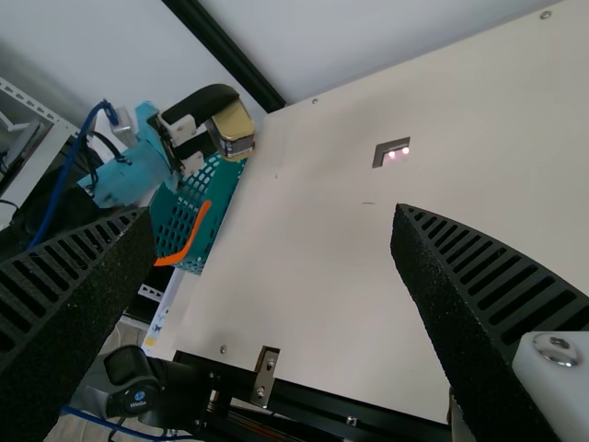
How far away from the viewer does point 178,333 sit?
709 millimetres

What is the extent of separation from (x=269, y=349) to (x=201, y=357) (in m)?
0.158

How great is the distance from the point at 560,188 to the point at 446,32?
41.3cm

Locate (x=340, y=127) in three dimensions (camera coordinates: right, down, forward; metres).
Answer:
(0.091, -0.185, 0.719)

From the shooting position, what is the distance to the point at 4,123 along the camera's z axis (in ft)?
3.724

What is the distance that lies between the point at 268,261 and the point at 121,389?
0.296 m

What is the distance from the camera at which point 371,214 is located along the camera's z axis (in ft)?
1.842

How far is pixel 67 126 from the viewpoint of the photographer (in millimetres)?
1179

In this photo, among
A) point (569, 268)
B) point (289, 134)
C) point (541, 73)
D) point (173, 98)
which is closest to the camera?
point (569, 268)

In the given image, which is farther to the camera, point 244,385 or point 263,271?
point 263,271

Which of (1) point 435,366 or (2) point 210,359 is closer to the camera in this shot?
(1) point 435,366

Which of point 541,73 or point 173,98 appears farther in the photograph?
point 173,98

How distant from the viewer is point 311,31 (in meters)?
0.751

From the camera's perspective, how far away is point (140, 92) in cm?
108.7

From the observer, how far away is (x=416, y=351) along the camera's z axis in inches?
16.43

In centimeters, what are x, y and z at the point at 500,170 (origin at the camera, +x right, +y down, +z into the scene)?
(26.5, -6.4, 46.3)

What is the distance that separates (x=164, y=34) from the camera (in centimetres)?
86.5

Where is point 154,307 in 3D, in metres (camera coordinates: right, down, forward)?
(-0.581, 0.356, 1.482)

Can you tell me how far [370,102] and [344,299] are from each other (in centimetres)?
39.6

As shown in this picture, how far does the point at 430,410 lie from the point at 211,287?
465 millimetres

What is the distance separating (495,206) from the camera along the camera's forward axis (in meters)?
0.444

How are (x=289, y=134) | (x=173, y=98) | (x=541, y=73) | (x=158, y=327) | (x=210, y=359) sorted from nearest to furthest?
(x=541, y=73), (x=210, y=359), (x=289, y=134), (x=173, y=98), (x=158, y=327)

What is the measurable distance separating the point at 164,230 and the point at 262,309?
476 millimetres
